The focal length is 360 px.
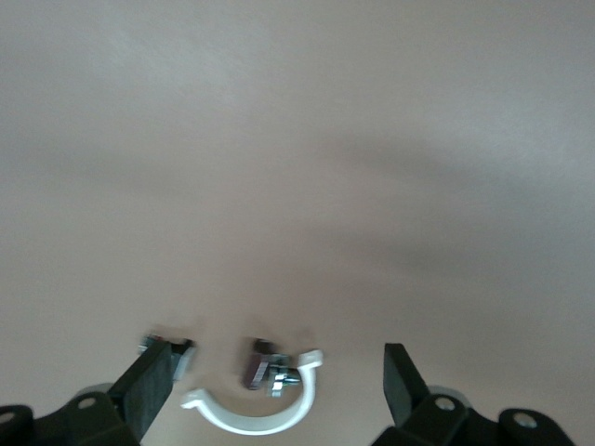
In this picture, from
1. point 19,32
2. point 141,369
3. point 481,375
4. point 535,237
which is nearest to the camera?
point 141,369

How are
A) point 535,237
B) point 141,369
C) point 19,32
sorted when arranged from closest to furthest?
point 141,369 < point 19,32 < point 535,237

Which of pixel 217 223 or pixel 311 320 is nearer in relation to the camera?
pixel 217 223

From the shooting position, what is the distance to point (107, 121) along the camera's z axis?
389 mm

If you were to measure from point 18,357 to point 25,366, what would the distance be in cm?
1.7

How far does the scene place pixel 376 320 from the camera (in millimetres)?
463

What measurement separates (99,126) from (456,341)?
1.659ft

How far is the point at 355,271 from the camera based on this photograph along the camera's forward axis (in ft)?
1.448

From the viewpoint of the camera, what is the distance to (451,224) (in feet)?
1.375

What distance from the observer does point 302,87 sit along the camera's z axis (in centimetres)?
37.4

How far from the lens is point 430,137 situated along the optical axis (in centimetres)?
38.8

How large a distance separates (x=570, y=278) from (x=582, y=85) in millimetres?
224

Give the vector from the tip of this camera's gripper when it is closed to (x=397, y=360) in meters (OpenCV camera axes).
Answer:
(0.047, -0.012, -0.030)

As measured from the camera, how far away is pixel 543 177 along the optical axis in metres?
0.399

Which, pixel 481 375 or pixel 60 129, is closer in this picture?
pixel 60 129

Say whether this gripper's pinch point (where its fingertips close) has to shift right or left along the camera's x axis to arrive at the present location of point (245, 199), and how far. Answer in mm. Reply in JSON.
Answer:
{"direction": "left", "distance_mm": 52}

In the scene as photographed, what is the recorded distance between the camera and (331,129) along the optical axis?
1.271 ft

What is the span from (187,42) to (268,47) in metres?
0.082

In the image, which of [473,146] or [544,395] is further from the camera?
[544,395]

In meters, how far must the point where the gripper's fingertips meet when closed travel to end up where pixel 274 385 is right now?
0.343

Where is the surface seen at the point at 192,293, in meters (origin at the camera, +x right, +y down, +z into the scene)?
(-0.136, 0.084, 0.456)

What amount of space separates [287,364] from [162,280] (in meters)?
0.197

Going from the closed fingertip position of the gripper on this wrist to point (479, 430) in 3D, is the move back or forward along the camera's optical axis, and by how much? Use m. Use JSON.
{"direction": "back", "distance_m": 0.063}

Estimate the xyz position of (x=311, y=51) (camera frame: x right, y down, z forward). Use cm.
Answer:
(1.2, -17.8, 36.3)

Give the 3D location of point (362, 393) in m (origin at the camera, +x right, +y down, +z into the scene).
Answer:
(0.086, 0.233, 0.501)

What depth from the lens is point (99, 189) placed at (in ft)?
1.358

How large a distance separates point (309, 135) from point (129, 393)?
1.055 ft
